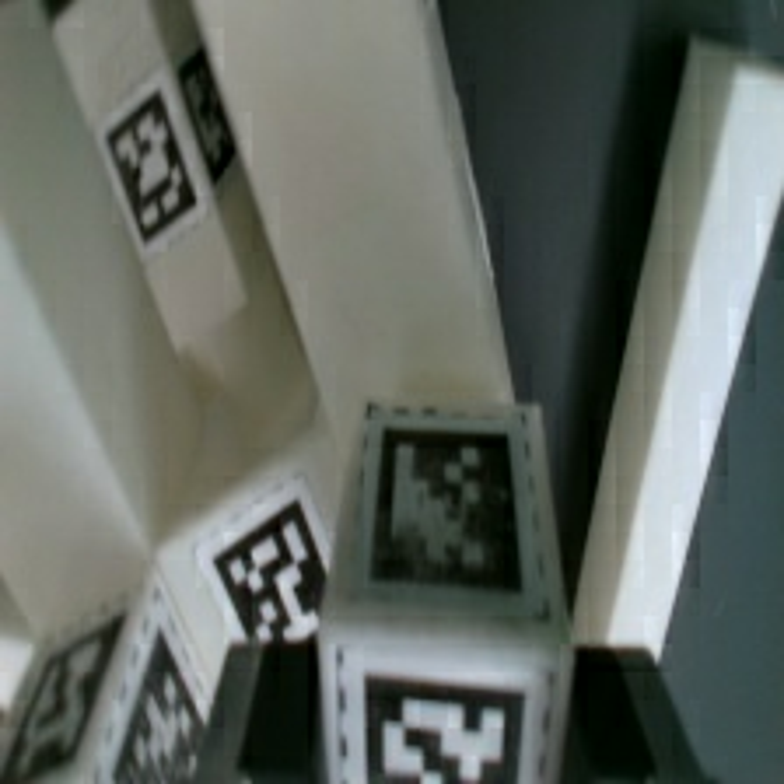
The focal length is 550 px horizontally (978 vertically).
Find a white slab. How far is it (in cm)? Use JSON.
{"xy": [722, 180], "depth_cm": 15.5}
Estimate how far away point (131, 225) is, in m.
0.164
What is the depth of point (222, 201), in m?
0.165
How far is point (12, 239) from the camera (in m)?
0.091
